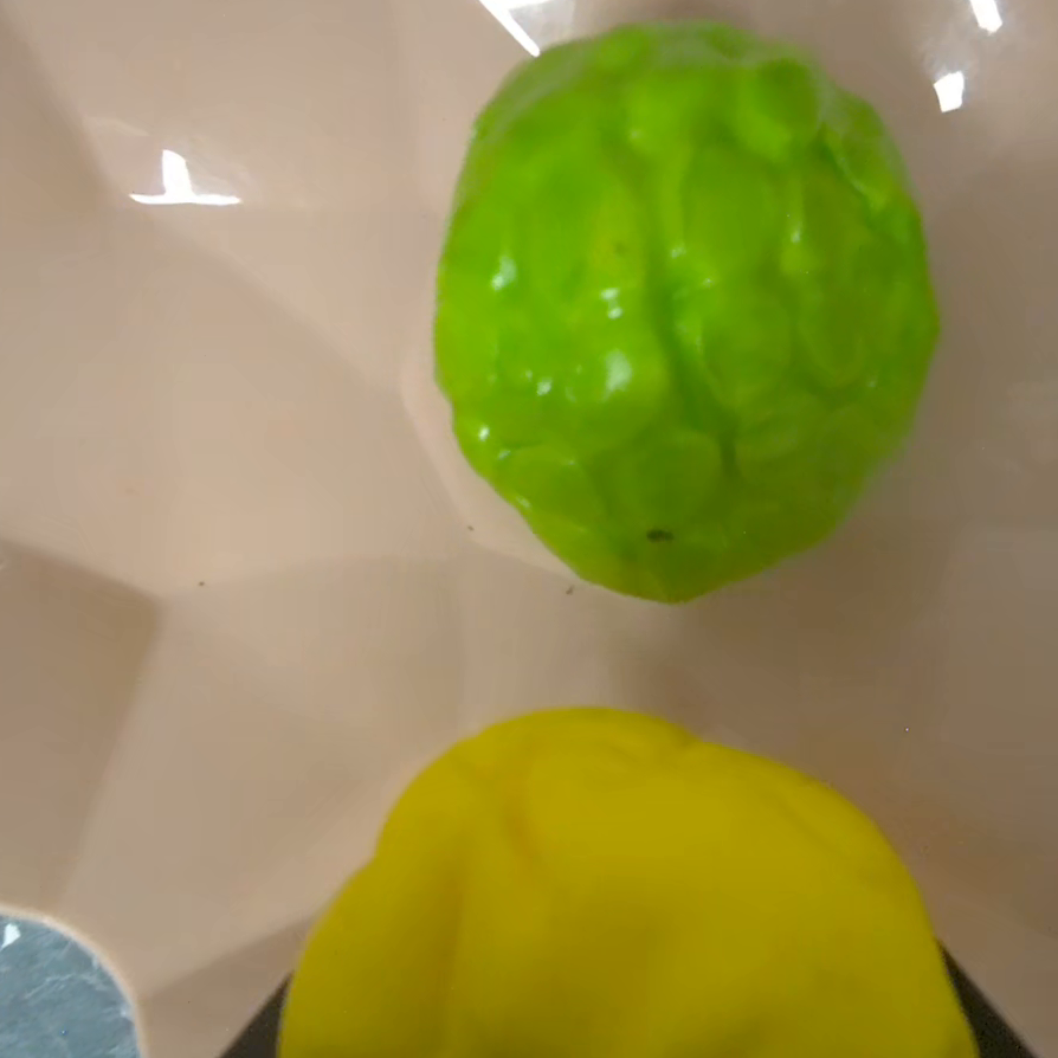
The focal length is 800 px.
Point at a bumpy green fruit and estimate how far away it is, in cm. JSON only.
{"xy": [685, 311], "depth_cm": 9.3}
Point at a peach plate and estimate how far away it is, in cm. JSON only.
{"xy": [40, 412], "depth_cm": 13.6}
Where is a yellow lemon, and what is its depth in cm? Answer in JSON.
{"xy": [629, 965], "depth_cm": 6.6}
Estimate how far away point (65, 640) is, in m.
0.14
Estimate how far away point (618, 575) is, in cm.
11.4
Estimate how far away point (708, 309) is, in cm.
9.3
